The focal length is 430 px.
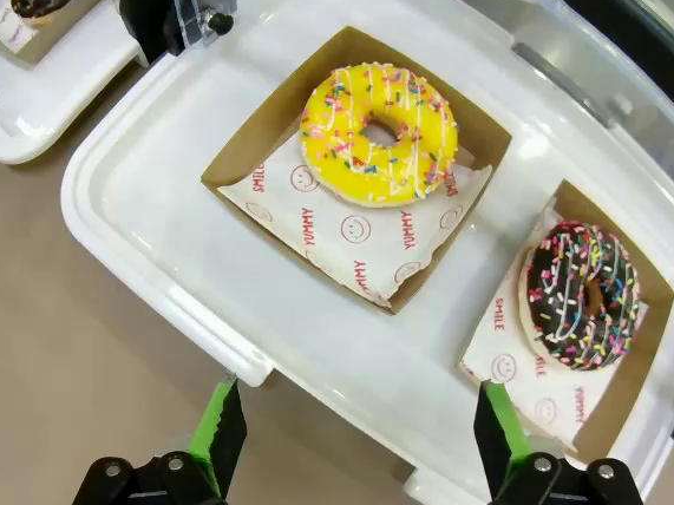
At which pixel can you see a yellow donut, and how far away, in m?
(379,133), 0.254 m

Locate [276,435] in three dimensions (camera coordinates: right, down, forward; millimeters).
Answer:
(-35, 106, 232)

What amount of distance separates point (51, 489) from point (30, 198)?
0.652 feet

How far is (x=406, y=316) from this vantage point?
9.66 inches

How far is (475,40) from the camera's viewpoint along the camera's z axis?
293 mm

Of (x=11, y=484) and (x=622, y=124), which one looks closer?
(x=11, y=484)

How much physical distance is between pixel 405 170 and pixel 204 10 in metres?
0.156

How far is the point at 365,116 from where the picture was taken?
0.242m

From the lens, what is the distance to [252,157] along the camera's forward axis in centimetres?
24.5

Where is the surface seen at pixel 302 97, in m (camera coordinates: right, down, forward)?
(-0.021, -0.097, 0.256)

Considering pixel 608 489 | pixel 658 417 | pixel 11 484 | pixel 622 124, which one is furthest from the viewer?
pixel 622 124

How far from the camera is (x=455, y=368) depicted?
24.1 cm

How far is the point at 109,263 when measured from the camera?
0.708 feet

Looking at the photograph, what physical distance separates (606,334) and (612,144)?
16.2 cm

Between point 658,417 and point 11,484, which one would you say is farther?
point 658,417

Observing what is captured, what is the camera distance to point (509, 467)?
3.61 inches

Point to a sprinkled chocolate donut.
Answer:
(582,296)

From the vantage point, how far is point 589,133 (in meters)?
0.288

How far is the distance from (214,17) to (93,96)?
3.87 inches
